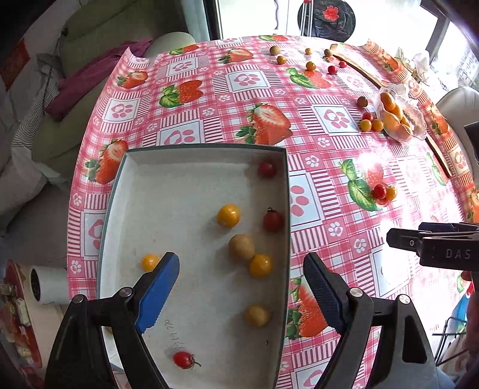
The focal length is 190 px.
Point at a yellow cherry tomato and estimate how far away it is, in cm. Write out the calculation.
Position in the image: (228, 216)
Endpoints: (217, 216), (240, 216)
Apparent span = 240 − 217 = 23 px
True span ≈ 2.4 cm
Depth = focal length × true span ÷ apparent span = 190 × 2.4 ÷ 23 = 19.8 cm
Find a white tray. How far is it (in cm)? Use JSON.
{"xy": [168, 193], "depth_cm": 22.1}
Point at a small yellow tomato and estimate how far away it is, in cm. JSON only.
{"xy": [150, 261], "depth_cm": 17.8}
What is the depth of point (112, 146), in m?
0.253
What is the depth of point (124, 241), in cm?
20.3
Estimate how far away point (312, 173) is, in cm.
22.8
